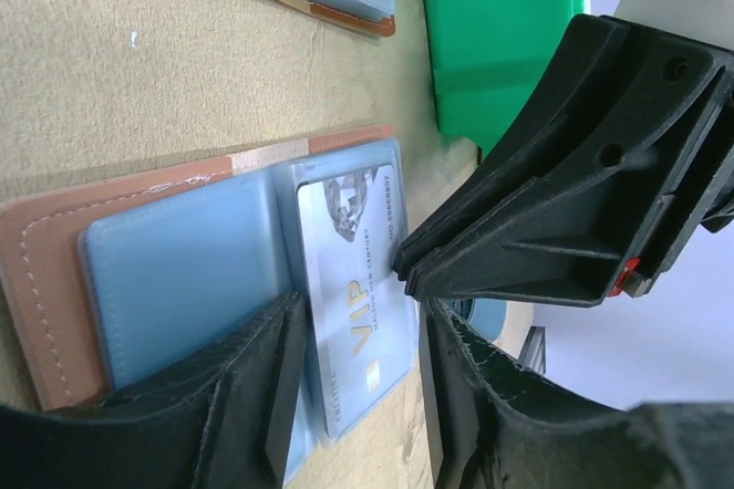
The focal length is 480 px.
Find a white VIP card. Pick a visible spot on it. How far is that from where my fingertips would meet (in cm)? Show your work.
Where the fingertips would meet: at (360, 306), depth ~ 14.8 cm
White VIP card: at (350, 206), depth ~ 16.0 cm
Forward = object depth - fingertip depth = 16.0 - 14.8 = 1.2 cm
Right of the fingertips ~ -0.4 cm
Down from the fingertips ~ -3.1 cm
Distance = sqrt(forward**2 + right**2 + down**2) = sqrt(1.2**2 + (-0.4)**2 + (-3.1)**2) = 3.3 cm
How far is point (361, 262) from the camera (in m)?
0.167
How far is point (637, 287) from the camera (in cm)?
19.0
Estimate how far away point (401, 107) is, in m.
0.244
